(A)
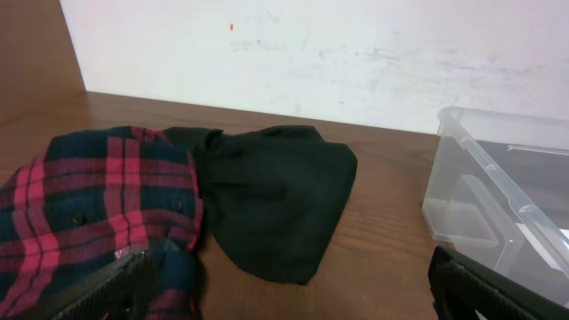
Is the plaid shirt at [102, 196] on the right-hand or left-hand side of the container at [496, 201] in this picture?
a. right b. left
b. left
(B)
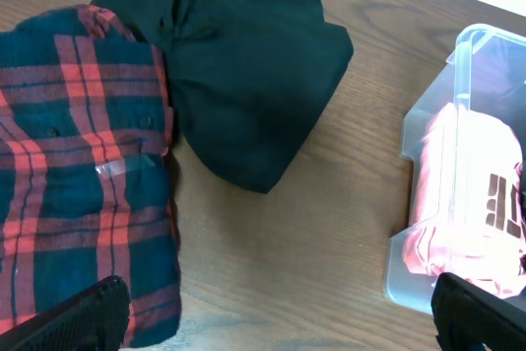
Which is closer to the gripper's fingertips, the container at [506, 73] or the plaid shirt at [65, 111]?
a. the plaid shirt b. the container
a. the plaid shirt
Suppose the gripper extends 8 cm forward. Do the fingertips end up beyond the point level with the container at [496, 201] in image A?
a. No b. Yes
a. No
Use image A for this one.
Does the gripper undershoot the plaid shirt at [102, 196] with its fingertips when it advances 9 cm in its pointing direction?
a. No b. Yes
b. Yes
